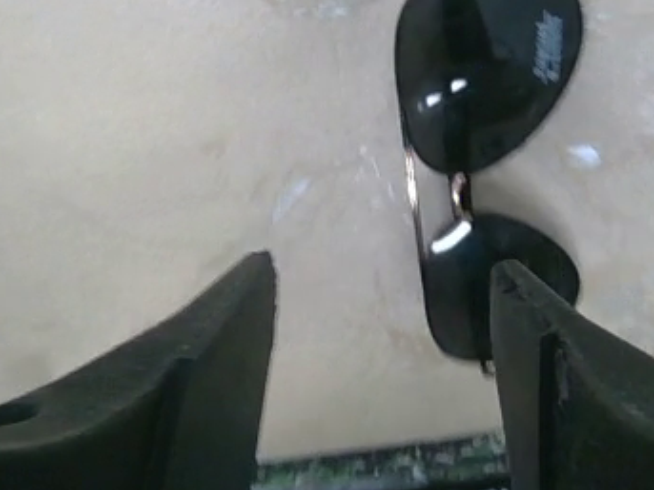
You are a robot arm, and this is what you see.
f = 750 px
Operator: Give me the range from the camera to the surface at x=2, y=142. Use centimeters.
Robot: 28.5 cm
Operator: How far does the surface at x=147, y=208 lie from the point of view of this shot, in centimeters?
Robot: 28.4 cm
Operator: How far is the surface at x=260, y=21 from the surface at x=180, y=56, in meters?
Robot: 0.031 m
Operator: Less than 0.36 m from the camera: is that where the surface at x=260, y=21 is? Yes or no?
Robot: yes
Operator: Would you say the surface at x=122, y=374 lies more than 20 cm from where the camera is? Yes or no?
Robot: no
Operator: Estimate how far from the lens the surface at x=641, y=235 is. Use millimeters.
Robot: 238 mm
